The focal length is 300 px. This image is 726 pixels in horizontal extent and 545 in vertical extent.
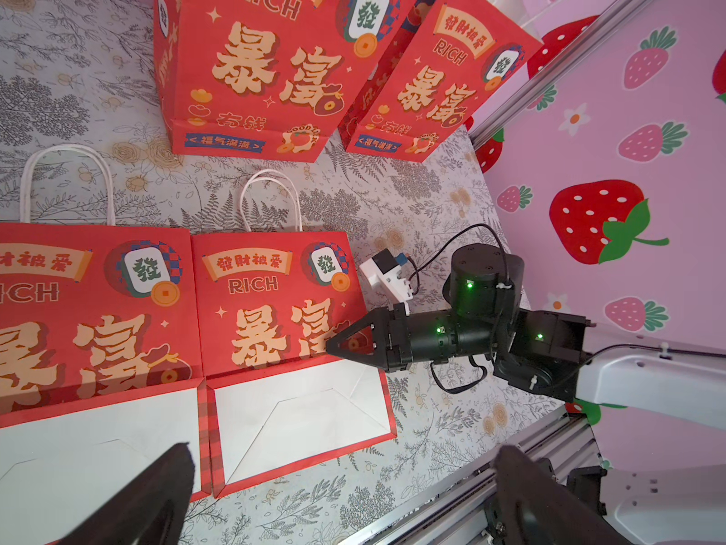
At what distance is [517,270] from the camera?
0.317 metres

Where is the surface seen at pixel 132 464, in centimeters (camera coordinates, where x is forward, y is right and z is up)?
(25.2, -20.0, -15.6)

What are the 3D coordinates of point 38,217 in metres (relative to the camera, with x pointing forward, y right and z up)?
(0.292, -0.321, 0.051)

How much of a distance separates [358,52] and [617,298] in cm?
67.0

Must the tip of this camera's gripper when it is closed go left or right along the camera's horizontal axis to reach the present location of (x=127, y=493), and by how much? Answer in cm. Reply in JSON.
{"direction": "left", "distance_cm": 4.6}

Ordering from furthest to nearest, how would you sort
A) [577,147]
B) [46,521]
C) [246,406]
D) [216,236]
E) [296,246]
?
[577,147] → [296,246] → [216,236] → [246,406] → [46,521]

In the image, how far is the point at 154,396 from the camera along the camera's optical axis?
276 mm

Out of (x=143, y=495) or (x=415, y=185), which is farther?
(x=415, y=185)

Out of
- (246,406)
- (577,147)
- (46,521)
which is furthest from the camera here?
(577,147)

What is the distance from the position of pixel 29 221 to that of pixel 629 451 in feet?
3.311

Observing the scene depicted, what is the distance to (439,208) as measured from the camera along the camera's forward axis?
25.61 inches

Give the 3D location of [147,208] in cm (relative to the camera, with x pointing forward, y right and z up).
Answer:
(34.7, -25.1, 6.9)

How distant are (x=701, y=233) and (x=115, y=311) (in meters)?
0.878

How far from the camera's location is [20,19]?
0.343 metres

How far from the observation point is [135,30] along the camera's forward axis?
1.362 ft

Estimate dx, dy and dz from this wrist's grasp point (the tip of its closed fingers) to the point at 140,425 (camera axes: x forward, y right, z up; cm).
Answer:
(16.7, -19.5, -7.4)

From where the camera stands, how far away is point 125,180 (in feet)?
1.131

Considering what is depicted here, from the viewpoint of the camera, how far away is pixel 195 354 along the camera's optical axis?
31.9cm

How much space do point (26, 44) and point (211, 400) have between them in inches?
16.84

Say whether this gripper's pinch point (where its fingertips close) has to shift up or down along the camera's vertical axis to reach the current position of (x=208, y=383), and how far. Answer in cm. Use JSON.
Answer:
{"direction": "down", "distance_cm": 5.8}

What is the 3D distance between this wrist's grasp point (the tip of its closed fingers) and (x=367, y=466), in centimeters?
34.1

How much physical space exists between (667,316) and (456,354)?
51.9 cm

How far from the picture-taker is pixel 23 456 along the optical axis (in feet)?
0.709

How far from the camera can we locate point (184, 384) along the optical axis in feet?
0.956

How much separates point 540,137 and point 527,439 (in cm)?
64.4

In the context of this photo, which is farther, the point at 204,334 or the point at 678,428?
the point at 678,428

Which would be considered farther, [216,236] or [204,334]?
[216,236]
